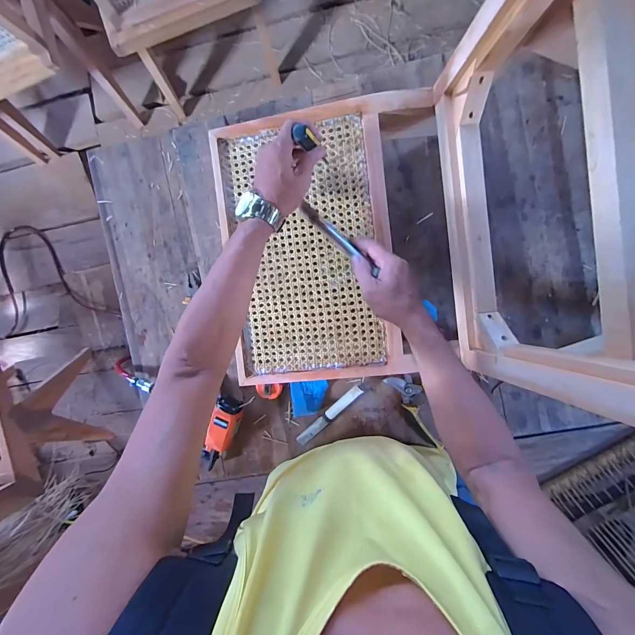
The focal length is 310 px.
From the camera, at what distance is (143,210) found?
70.9 cm

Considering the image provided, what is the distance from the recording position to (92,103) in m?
1.461

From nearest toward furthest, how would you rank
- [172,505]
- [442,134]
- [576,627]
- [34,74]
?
[576,627], [172,505], [442,134], [34,74]

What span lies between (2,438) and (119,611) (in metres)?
1.363

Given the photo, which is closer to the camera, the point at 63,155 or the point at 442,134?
the point at 442,134

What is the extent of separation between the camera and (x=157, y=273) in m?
0.717

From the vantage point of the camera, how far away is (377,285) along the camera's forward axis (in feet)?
1.401

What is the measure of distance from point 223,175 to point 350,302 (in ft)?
1.104

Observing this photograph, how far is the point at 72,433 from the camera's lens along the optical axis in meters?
1.334

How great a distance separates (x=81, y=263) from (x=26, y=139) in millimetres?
580

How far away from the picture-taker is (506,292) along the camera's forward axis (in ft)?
2.140

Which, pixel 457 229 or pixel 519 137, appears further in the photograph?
pixel 519 137

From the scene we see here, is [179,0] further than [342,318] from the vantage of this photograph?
Yes

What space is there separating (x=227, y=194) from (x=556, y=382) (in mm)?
583

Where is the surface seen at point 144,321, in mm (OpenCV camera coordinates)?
(-404, 8, 723)

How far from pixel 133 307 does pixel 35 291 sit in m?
1.310

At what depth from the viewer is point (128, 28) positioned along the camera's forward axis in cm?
95.2

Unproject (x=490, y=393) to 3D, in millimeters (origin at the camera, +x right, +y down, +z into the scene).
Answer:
(376, 166, 671)

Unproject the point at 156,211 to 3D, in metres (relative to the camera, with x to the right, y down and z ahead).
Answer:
(-0.369, -0.242, 0.707)

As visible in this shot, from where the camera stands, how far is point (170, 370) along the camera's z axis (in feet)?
1.194

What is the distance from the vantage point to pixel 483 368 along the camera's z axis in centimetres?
47.3

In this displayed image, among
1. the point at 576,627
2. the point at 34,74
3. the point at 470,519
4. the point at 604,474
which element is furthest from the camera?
the point at 604,474

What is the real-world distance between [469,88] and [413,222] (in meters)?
0.249
